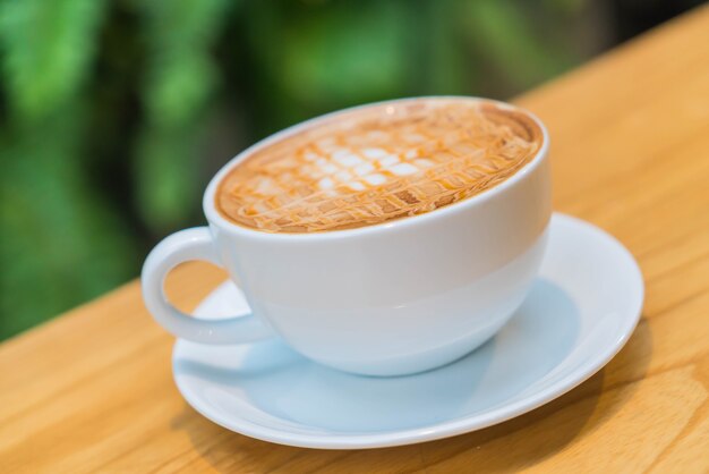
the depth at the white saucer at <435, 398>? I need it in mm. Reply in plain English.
From the lens, the white saucer at <435, 398> is about 382 millimetres away.
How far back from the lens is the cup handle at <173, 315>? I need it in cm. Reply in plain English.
The cup handle at <173, 315> sits 40.6 centimetres from the camera.
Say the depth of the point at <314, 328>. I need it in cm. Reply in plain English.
The camera sees the point at <314, 328> at a depth of 37.4 centimetres.
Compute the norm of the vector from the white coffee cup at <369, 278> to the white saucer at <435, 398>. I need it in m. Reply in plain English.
The white saucer at <435, 398> lies at a distance from the white coffee cup at <369, 278> of about 0.050 metres.
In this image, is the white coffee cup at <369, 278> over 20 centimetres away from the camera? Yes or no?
Yes.
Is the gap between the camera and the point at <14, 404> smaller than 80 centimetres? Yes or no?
Yes.
